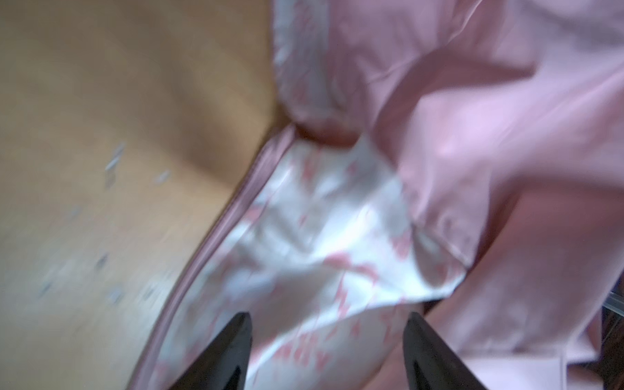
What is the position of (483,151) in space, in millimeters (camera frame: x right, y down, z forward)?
(112, -26, 145)

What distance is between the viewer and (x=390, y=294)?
5.27 inches

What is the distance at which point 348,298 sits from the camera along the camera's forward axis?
130 mm

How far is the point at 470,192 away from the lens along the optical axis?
14.4 centimetres

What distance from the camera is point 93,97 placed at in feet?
0.320

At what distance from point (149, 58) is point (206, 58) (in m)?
0.021

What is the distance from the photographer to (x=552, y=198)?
142mm

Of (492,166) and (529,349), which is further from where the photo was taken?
(492,166)

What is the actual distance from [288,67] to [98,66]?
0.076 meters

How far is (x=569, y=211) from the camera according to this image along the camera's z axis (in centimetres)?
13.6

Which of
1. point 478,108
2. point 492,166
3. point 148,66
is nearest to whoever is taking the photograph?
point 148,66

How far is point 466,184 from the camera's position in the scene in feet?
0.474

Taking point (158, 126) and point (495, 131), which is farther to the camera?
point (495, 131)

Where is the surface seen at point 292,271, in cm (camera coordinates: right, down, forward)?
(-1.0, 4.1, 13.4)

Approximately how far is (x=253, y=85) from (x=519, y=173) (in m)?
0.177

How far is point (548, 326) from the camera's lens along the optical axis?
119 mm

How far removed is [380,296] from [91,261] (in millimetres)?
146

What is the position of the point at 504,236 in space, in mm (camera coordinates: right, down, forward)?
(124, 25, 143)

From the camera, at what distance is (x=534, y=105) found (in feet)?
0.413

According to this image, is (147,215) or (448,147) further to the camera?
(448,147)

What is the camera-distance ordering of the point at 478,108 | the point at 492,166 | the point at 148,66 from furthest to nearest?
the point at 492,166 → the point at 478,108 → the point at 148,66

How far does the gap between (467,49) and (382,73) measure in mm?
53
